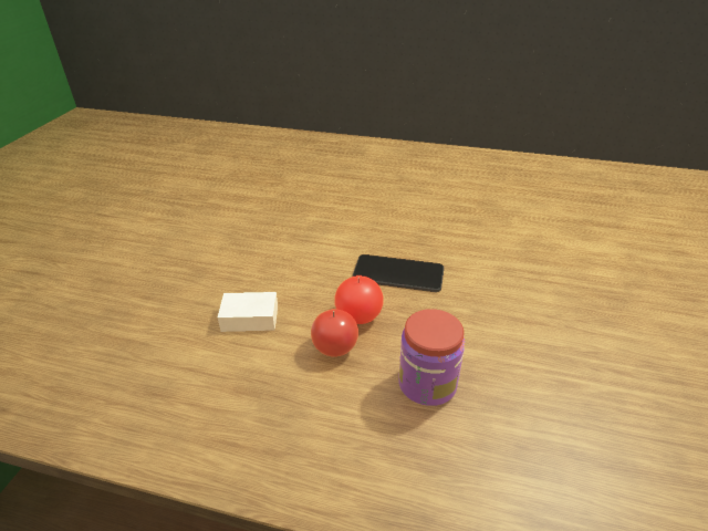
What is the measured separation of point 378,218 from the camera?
107.6cm

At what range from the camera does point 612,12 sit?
1.088 metres

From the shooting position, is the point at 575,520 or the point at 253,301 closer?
the point at 575,520

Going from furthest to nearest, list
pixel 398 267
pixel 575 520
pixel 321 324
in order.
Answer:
pixel 398 267, pixel 321 324, pixel 575 520

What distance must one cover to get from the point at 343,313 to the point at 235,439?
0.745 feet

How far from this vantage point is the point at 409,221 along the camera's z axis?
3.495 feet

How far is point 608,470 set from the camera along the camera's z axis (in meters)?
0.624

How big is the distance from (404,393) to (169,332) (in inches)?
15.15

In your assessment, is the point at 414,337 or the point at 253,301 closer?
the point at 414,337

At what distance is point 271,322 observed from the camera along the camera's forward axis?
80.9 cm

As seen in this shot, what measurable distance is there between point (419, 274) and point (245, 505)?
47.8cm

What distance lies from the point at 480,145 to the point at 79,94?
1207 mm

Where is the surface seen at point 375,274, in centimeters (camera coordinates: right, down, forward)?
(3.8, 1.7, 91.5)

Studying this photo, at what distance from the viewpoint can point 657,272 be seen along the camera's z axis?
3.035ft

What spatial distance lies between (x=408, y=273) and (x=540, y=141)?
0.618m

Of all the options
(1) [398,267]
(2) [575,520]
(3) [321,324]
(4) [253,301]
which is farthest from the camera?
(1) [398,267]

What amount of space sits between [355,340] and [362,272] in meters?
0.192

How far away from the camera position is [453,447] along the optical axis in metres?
0.651

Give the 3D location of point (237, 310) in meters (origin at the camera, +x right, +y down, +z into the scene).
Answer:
(-0.184, 0.071, 0.812)

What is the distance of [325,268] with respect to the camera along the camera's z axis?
0.945 m

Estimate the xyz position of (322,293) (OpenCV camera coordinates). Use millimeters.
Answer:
(-54, 49, 888)

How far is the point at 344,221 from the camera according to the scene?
106.8cm

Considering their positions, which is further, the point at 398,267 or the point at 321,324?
the point at 398,267
